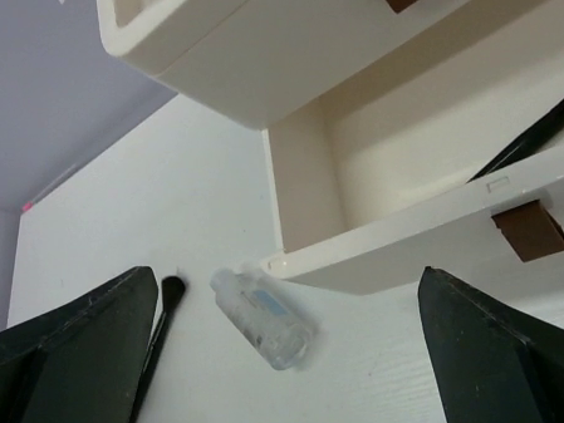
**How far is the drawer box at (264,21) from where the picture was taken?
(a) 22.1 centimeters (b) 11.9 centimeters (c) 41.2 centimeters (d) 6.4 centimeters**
a

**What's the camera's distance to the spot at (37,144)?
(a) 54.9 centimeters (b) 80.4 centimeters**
b

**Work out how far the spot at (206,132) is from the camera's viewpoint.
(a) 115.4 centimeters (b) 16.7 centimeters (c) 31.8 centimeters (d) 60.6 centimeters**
d

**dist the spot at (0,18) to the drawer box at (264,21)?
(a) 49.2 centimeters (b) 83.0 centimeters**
a

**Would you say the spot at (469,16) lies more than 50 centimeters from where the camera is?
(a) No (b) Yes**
a

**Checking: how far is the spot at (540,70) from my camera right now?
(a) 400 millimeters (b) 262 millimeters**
b

